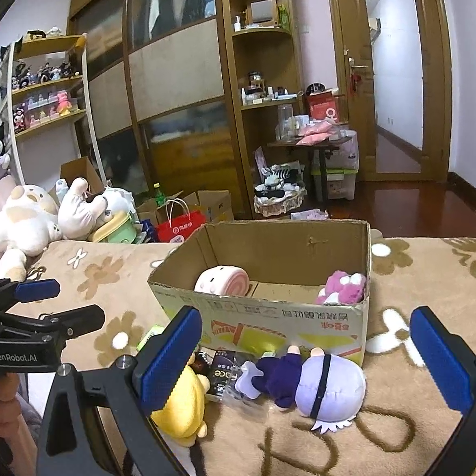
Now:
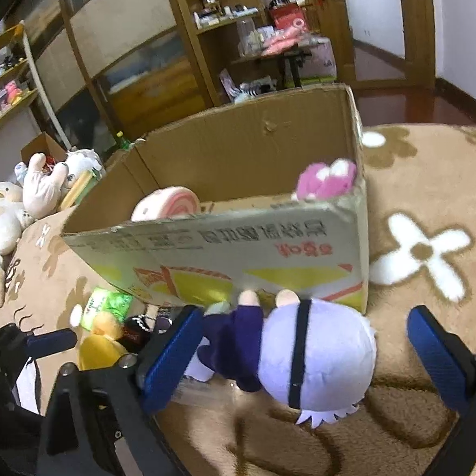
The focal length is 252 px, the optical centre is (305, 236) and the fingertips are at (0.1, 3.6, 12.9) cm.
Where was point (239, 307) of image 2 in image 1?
[287, 354]
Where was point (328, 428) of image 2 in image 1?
[331, 434]
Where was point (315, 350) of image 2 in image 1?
[332, 380]
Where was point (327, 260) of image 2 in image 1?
[345, 333]
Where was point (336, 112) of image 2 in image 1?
[357, 240]
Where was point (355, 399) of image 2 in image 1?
[350, 416]
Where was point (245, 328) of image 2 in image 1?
[290, 366]
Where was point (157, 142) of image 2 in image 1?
[224, 230]
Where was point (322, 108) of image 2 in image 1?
[349, 235]
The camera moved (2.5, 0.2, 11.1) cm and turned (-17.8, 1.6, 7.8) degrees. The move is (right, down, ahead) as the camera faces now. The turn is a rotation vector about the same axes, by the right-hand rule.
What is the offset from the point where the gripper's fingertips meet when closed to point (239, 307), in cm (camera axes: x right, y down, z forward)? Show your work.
In image 1: (287, 354)
Lens distortion: too large to triangulate
Depth by eye ≈ 13.5 cm
Right of the camera ≈ -3.8 cm
Down from the camera ≈ 4.0 cm
Offset = (right, down, depth) - fingertips = (-3.8, 4.0, 13.5) - (0.1, 3.6, 12.9) = (-3.9, 0.4, 0.6) cm
Between the fingers? maybe
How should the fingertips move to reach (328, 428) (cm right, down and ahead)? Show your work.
In image 1: (331, 434)
Lens distortion: too large to triangulate
Depth by eye ≈ 12.0 cm
Right of the camera ≈ 1.4 cm
Down from the camera ≈ 11.7 cm
Offset = (right, down, depth) - fingertips = (1.4, 11.7, 12.0) - (0.1, 3.6, 12.9) = (1.3, 8.1, -0.9) cm
Between the fingers? no
